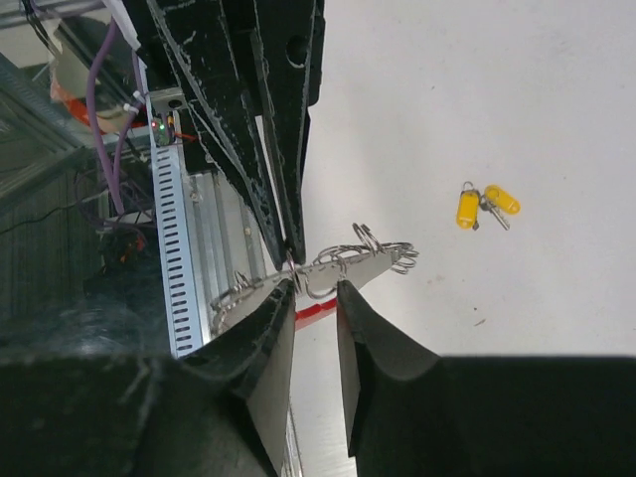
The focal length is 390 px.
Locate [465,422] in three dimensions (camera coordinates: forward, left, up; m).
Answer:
(0.033, -0.013, -0.016)

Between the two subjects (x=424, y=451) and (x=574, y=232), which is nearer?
(x=424, y=451)

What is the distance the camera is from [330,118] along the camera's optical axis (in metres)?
0.528

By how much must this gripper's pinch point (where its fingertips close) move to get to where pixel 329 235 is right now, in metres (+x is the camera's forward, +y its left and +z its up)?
(0.333, -0.014, 0.025)

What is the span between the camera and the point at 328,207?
1.617 feet

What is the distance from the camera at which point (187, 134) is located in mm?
521

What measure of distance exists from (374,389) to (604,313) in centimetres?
50.4

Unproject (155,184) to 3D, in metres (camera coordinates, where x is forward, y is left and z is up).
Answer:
(0.515, 0.219, 0.076)

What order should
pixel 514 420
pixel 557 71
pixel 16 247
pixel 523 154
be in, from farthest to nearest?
pixel 16 247 → pixel 557 71 → pixel 523 154 → pixel 514 420

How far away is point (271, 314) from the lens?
10.4cm

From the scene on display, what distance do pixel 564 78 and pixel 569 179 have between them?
0.508ft

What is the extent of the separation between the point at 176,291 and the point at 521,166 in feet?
1.528

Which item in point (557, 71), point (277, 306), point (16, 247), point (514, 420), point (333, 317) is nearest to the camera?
point (514, 420)

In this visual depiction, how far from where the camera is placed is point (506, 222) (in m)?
0.478

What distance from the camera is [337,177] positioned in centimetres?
50.4

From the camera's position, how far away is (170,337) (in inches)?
18.05

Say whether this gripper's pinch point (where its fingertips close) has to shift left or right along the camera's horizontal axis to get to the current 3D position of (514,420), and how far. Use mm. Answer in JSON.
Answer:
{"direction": "right", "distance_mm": 17}

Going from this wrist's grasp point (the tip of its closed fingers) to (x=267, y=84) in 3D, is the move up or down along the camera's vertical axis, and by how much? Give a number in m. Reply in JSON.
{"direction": "up", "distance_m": 0.069}

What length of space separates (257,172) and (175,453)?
11.1 centimetres

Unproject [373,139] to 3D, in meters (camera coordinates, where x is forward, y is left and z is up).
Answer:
(0.517, -0.072, 0.136)

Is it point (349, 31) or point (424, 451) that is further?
point (349, 31)

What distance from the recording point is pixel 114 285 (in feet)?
1.573

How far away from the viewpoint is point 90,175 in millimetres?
1023

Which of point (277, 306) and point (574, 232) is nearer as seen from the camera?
point (277, 306)

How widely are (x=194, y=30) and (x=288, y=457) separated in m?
0.425

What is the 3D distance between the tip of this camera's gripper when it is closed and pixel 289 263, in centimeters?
2.1

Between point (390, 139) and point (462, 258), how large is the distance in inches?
7.17
